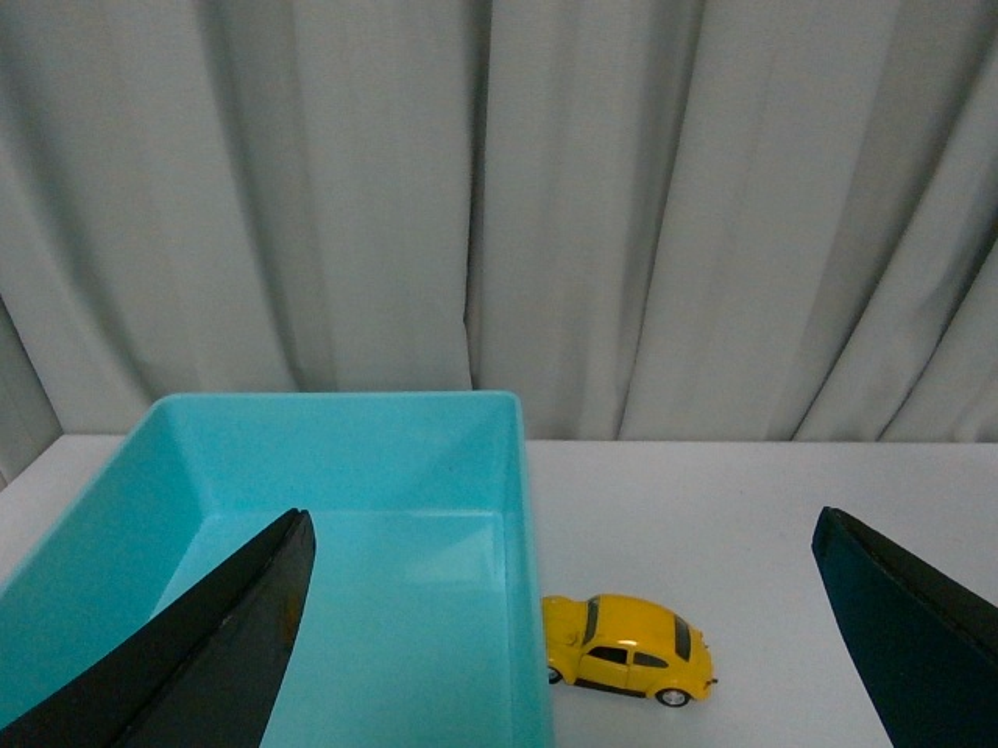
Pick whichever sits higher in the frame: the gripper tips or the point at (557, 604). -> In the frame, the gripper tips appear higher than the point at (557, 604).
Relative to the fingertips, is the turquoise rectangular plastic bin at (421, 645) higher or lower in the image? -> In the image, the turquoise rectangular plastic bin at (421, 645) appears lower than the fingertips.
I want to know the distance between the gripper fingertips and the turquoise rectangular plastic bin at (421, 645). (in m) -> It measures 0.299 metres.
